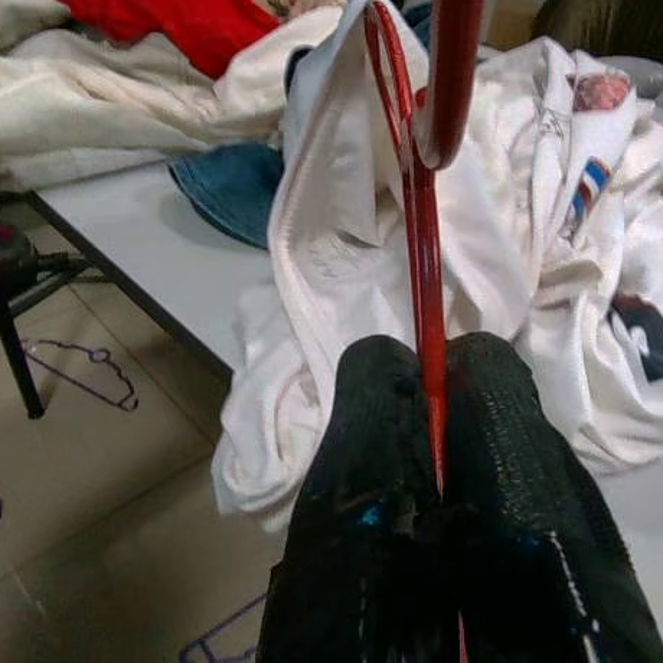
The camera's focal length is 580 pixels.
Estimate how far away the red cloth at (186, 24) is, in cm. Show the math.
True size ≈ 16.6 cm
Endpoints: (90, 24), (278, 24)
Size in the image = 278 − 90 = 188 px
Depth = focal length × true size ÷ size in the image = 580 × 16.6 ÷ 188 = 51.2 cm
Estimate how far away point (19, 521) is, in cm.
92.7
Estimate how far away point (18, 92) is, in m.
0.439
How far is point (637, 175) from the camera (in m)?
0.365
